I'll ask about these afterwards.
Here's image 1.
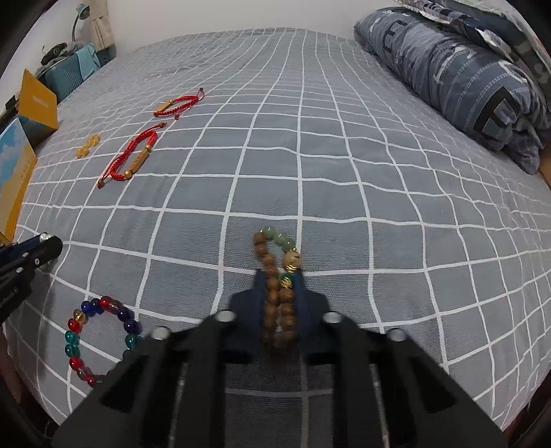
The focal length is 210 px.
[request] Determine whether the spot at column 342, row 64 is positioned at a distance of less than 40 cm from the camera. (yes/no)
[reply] No
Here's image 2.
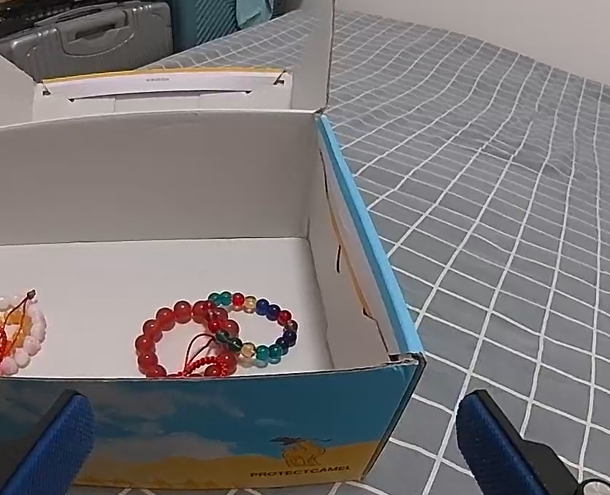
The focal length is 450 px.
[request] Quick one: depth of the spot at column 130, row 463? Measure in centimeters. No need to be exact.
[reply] 19
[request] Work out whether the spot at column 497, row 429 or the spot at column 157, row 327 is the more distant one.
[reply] spot at column 157, row 327
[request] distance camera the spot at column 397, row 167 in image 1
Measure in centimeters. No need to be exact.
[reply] 18
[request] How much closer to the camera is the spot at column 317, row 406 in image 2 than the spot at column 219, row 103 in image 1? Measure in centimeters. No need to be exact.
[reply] 8
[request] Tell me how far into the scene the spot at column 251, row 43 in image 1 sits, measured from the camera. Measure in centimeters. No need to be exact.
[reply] 62
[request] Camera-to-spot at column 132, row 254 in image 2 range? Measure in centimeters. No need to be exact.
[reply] 37
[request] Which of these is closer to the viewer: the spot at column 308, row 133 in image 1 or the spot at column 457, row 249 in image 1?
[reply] spot at column 457, row 249 in image 1
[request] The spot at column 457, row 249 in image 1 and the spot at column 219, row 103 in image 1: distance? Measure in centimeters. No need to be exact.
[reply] 32
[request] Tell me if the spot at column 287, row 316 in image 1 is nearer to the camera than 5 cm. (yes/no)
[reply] No
